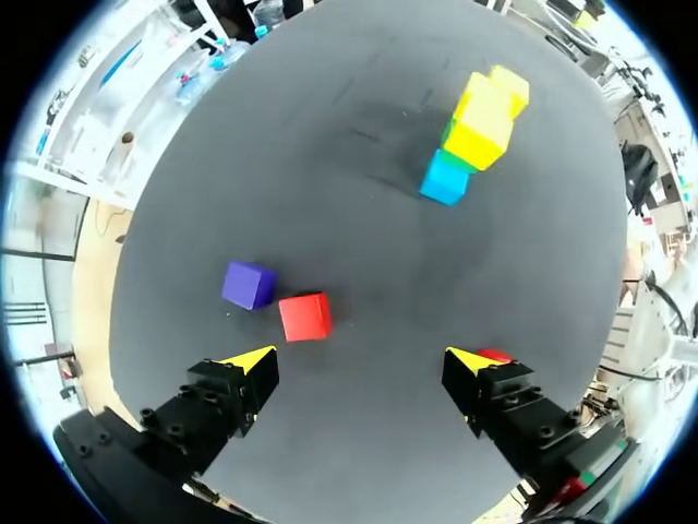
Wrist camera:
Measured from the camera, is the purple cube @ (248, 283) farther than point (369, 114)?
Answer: no
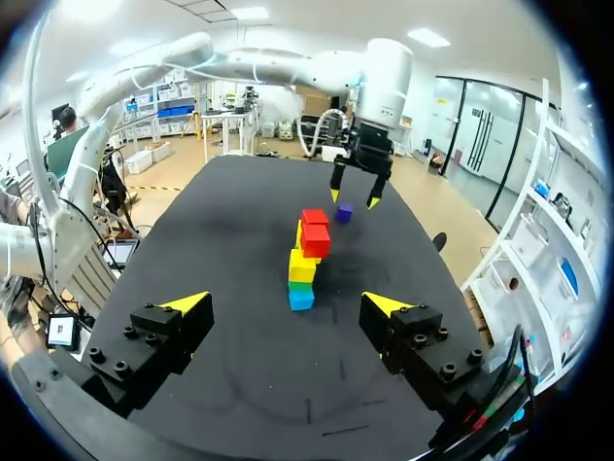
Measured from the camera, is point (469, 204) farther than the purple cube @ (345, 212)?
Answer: yes
